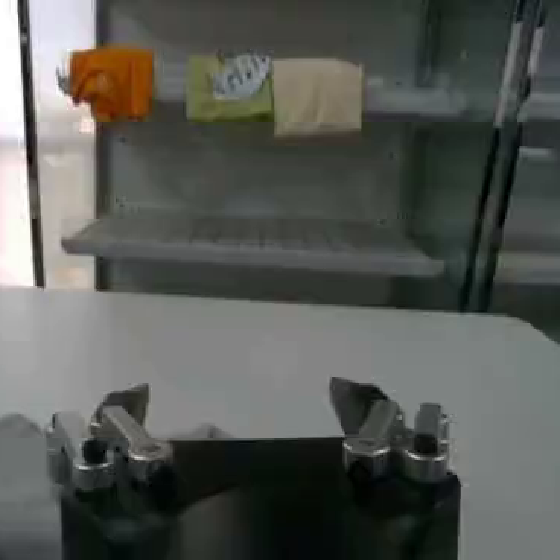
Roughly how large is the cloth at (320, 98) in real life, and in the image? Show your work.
Actual span ≈ 19.0 cm
Endpoints: (274, 98), (362, 98)
Apparent span = 362 - 274 = 88 px
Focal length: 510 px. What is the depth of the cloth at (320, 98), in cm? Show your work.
Distance = focal length * actual span / apparent span = 510 * 19.0 / 88 = 110.1 cm
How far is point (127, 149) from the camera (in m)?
1.508
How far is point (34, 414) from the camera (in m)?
0.387
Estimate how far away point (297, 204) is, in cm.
152.5
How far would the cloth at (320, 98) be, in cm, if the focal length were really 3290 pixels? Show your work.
Distance = focal length * actual span / apparent span = 3290 * 19.0 / 88 = 710.3 cm
